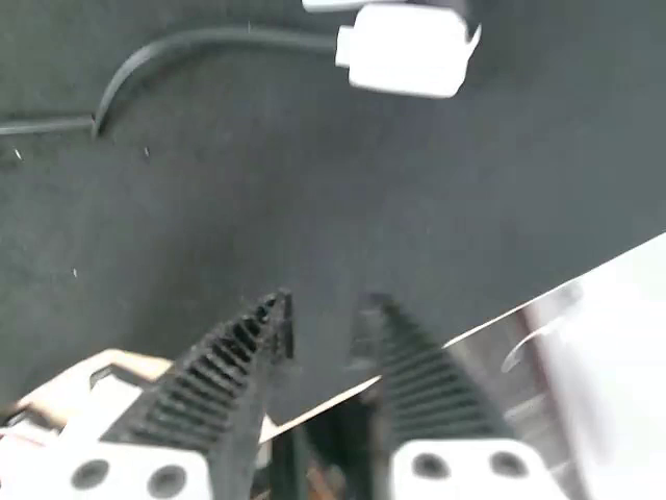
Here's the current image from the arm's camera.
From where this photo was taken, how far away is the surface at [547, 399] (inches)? 37.6 in
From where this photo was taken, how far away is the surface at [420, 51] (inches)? 8.5 in
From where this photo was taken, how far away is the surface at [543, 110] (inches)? 10.1 in
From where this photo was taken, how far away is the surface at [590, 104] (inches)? 10.2 in
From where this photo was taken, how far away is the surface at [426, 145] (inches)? 9.9 in
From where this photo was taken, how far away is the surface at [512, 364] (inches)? 38.4 in
